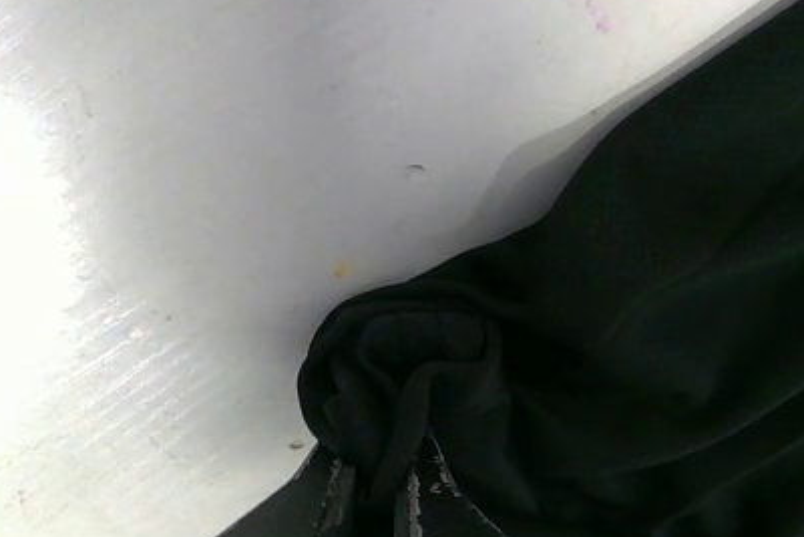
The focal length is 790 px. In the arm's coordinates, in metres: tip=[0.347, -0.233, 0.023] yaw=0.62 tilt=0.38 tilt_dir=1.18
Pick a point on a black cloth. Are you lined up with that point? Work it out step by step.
Black cloth: at (772, 330)
Where the gripper would land: (370, 394)
Offset right in the image ≈ 0.088 m
Offset up in the image ≈ 0.004 m
Image right, in the arm's axes = (cos(yaw), sin(yaw)) = (cos(0.62), sin(0.62)) = (0.814, 0.581)
Image up, in the arm's axes = (-sin(yaw), cos(yaw)) = (-0.581, 0.814)
Move = offset right · image right + offset up · image up = 0.088 · (0.814, 0.581) + 0.004 · (-0.581, 0.814) = (0.069, 0.054) m
Target = tip + move = (0.347, -0.233) + (0.069, 0.054) = (0.416, -0.179) m
Distance to move = √(0.069² + 0.054²) = 0.088 m
Lined up (within 0.02 m)? 0.088 ≥ 0.02, so no
